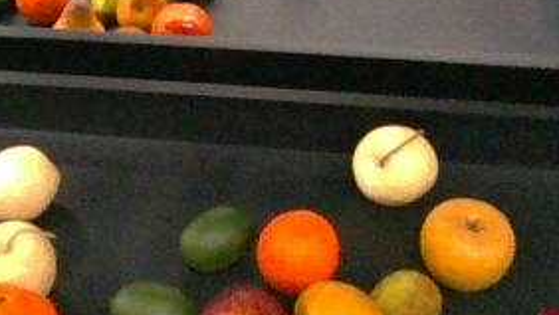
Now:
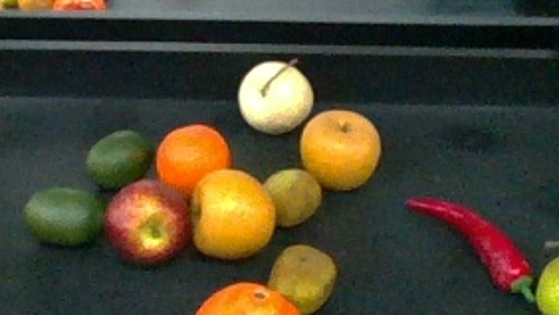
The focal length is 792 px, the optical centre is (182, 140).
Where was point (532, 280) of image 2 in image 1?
out of view
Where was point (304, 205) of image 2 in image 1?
out of view
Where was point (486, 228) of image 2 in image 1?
out of view
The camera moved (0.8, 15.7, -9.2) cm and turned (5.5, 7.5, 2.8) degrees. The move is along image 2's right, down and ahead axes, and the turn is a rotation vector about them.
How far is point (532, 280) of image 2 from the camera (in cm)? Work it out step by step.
Same point in image 1: out of view, so can't triangulate
Depth ~ 72.9 cm
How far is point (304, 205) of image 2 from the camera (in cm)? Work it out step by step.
Same point in image 1: out of view, so can't triangulate
Depth ~ 82.3 cm
